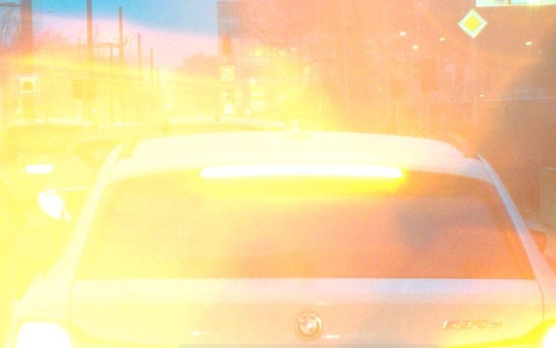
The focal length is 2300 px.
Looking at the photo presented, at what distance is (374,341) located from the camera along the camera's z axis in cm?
614

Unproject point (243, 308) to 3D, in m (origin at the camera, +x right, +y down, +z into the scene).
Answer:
(-0.09, 0.36, 6.14)

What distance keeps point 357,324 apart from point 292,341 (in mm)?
179

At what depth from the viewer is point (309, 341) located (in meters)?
6.13

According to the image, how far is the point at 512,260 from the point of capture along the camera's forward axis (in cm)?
620

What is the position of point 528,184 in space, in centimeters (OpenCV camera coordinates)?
(67, 3, 618)

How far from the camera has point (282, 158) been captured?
6.33 meters

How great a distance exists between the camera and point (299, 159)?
6.35m

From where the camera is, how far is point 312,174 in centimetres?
632

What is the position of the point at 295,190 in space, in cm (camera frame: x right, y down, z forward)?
(5, 4, 620)

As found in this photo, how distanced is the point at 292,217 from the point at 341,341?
356 millimetres

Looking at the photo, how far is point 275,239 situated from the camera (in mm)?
6167

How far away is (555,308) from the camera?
6221 millimetres

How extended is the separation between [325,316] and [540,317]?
580 mm

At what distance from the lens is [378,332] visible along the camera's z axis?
6.14 meters
